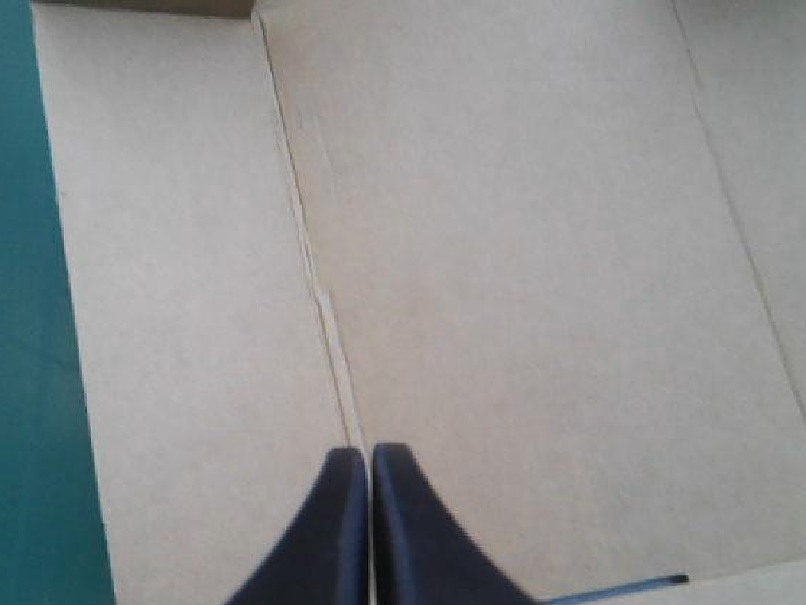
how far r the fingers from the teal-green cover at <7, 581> 10.6 inches
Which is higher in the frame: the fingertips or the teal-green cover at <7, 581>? the fingertips
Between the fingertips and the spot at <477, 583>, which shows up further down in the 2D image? the spot at <477, 583>
